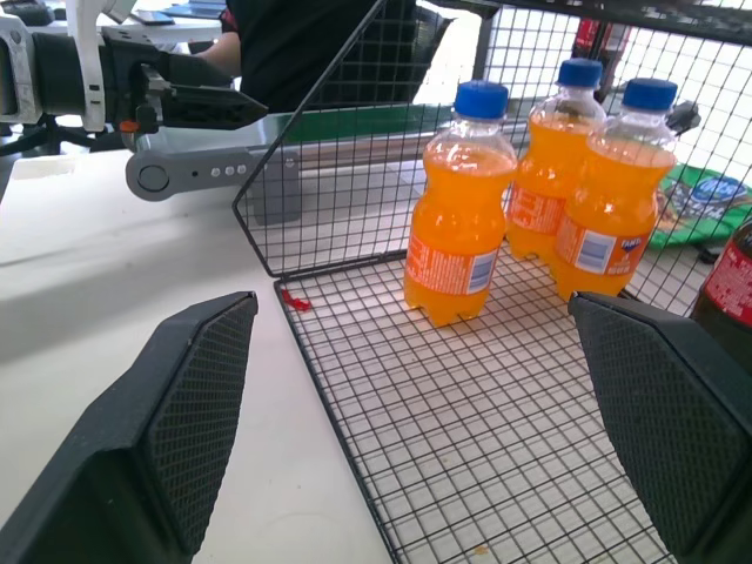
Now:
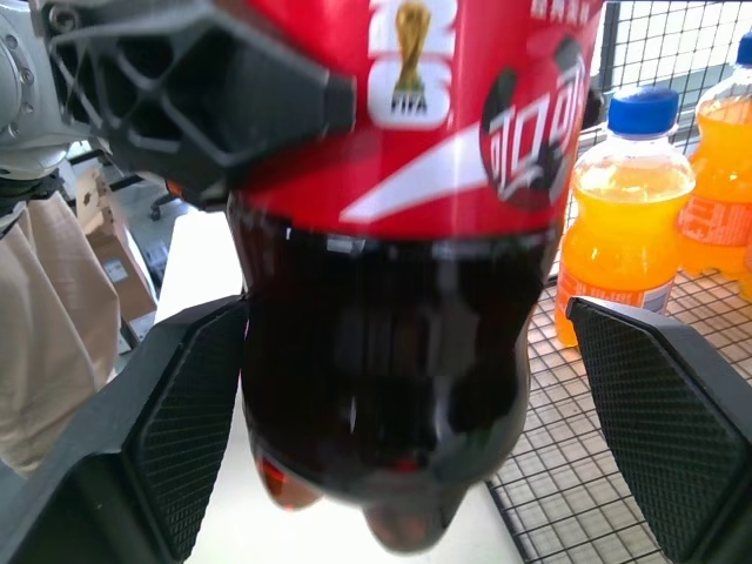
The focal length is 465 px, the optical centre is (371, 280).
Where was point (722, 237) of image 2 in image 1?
[540, 226]
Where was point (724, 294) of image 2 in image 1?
[539, 274]
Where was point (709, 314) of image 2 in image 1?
[526, 288]
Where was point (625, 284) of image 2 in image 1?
[460, 249]
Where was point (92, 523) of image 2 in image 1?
on the gripper
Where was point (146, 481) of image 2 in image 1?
on the gripper
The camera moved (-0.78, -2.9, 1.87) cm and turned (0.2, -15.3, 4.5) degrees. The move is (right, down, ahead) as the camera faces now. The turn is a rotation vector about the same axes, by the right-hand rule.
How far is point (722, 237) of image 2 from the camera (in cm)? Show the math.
Same point in image 1: (540, 226)
Lens distortion: small
Without the rotation = (540, 226) rotated by (-0.2, 15.3, -4.5) degrees = (694, 199)
Parallax in y = 199 − 237 = -38 px
Pixels from centre = 199 − 280 = -81 px
Depth = (focal length × move down − pixels from centre × move ahead) ÷ parallax = (465 × (-2.9) − (-81) × 1.87) ÷ (-38) = (-1348.5 − (-151.47)) ÷ (-38) = -1197.03 ÷ (-38) = 31.5 cm
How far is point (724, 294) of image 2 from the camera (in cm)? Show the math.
Same point in image 1: (539, 274)
Lens distortion: small
Without the rotation = (539, 274) rotated by (-0.2, 15.3, -4.5) degrees = (697, 254)
Parallax in y = 254 − 294 = -40 px
Pixels from centre = 254 − 280 = -26 px
Depth = (focal length × move down − pixels from centre × move ahead) ÷ parallax = (465 × (-2.9) − (-26) × 1.87) ÷ (-40) = (-1348.5 − (-48.62)) ÷ (-40) = -1299.88 ÷ (-40) = 32.5 cm
